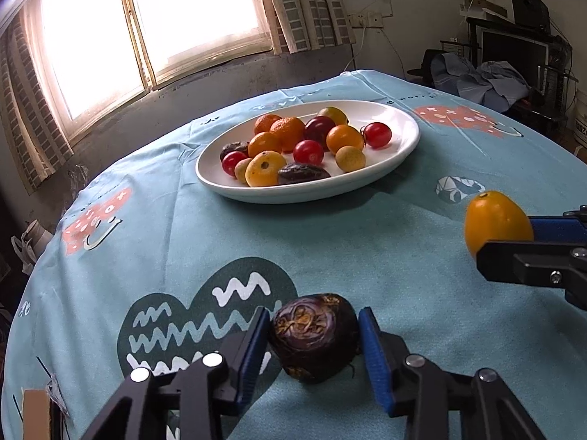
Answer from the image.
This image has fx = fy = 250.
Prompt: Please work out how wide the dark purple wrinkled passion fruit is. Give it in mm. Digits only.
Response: 43

